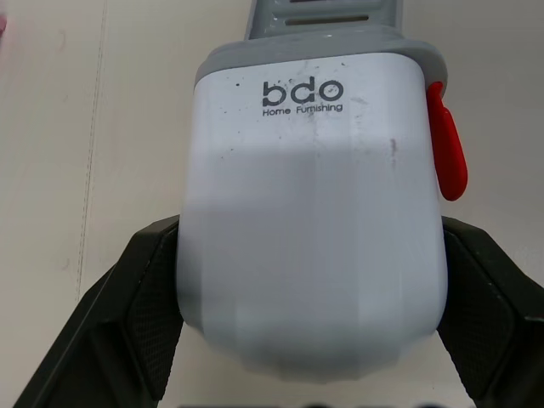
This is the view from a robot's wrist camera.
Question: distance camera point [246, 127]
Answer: Around 3.2 inches.

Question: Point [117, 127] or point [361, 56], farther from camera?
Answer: Point [117, 127].

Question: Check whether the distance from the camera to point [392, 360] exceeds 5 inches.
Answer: No.

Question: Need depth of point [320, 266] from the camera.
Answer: Around 2.6 inches.

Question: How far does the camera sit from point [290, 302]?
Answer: Around 2.6 inches.

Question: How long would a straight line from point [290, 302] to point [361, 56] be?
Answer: Around 2.3 inches.

